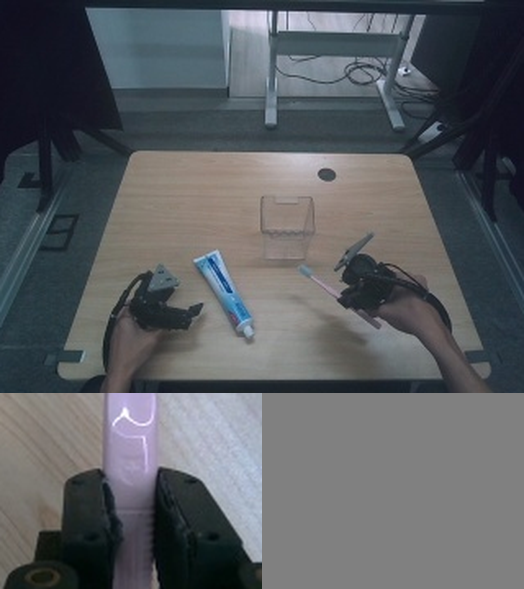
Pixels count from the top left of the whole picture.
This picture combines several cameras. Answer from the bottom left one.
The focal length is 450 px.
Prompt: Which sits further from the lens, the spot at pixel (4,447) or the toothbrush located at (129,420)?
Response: the spot at pixel (4,447)

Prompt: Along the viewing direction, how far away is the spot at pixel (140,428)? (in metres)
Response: approximately 0.091 metres

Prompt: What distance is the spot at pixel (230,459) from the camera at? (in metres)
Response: approximately 0.171 metres

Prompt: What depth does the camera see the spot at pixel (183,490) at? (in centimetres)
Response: approximately 9.2 centimetres

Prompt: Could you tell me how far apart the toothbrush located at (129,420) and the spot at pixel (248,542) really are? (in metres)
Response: approximately 0.099 metres

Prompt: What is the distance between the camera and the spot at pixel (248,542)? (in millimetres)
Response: approximately 172 millimetres

